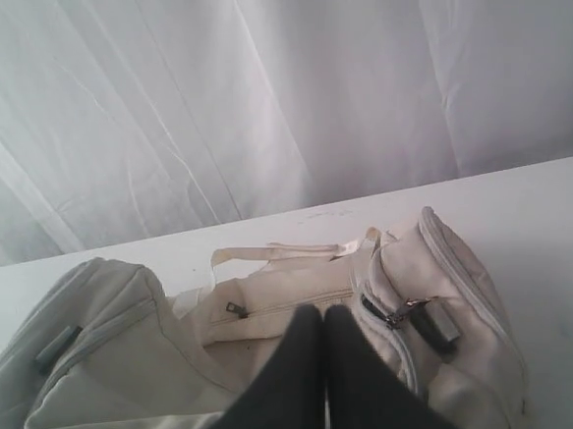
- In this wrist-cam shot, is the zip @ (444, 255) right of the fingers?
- Yes.
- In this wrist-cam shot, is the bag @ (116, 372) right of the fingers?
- No.
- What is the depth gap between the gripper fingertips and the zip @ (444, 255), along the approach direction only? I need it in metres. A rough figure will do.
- 0.26m.
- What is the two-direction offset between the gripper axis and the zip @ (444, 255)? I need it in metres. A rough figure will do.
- Right: 0.11m; down: 0.10m.
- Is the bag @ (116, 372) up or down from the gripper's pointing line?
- Down.
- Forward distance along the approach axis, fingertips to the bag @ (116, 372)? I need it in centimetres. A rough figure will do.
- 27cm.
